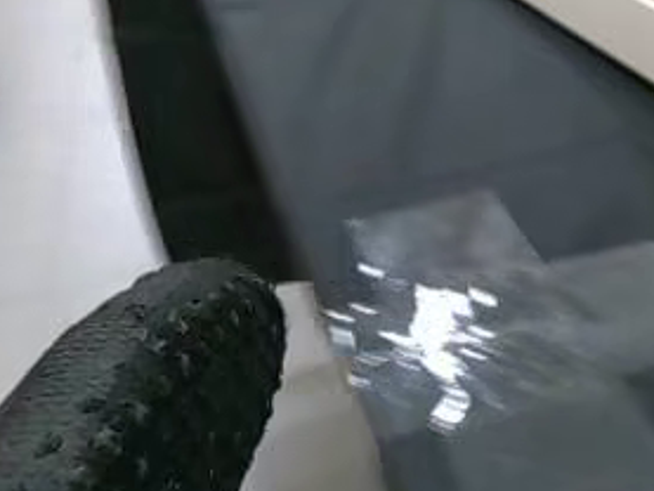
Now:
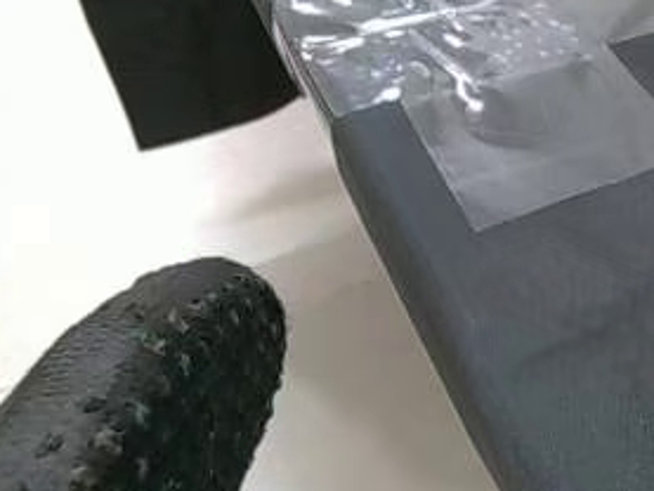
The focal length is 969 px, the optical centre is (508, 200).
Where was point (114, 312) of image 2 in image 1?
on the gripper
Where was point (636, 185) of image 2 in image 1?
out of view
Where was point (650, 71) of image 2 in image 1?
out of view
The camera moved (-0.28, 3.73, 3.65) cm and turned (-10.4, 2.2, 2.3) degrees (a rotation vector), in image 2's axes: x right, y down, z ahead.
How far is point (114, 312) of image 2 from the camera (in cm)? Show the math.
Match in image 1: it moves with the camera, so can't triangulate
Depth by eye ~ 8.2 cm
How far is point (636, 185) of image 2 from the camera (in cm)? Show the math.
Match in image 1: out of view, so can't triangulate
Depth by eye ~ 20.6 cm
